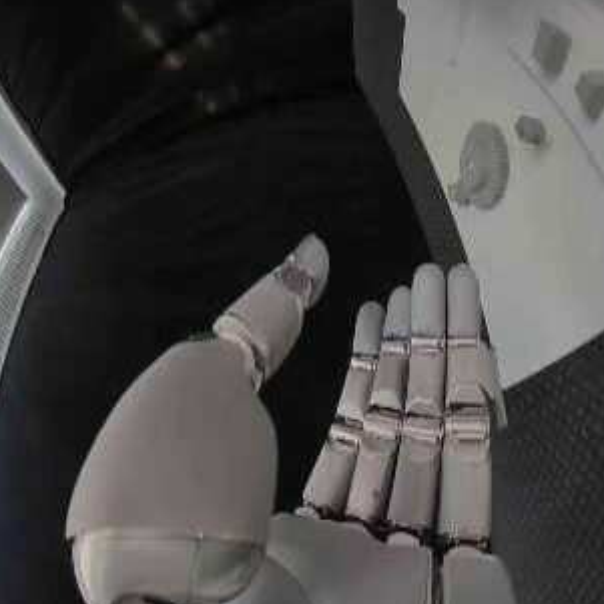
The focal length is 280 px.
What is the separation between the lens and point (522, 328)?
178 mm

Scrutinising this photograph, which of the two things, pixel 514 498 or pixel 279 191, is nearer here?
pixel 514 498

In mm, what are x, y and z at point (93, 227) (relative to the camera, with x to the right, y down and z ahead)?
(-1097, -362, 1190)

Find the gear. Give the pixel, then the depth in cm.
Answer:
(480, 165), 19.8 cm

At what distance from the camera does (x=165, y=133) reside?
1.244 metres

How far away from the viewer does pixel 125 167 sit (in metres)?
1.313

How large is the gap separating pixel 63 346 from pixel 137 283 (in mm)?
500

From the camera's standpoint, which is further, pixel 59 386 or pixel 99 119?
pixel 99 119

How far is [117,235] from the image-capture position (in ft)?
3.509

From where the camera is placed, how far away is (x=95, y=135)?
128.0 cm

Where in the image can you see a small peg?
(530,131)

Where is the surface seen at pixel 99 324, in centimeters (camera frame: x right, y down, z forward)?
(-78.9, 4.1, 88.5)

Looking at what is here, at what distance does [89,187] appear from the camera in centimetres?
142.1

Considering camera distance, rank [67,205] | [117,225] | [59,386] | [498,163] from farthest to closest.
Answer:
[67,205] > [117,225] > [59,386] > [498,163]

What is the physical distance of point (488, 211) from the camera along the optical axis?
0.210 m

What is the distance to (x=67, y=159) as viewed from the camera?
1.419 metres

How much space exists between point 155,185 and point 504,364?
4.355 feet

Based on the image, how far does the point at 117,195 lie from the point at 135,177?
0.420 feet

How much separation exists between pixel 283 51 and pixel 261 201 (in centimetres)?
54.6
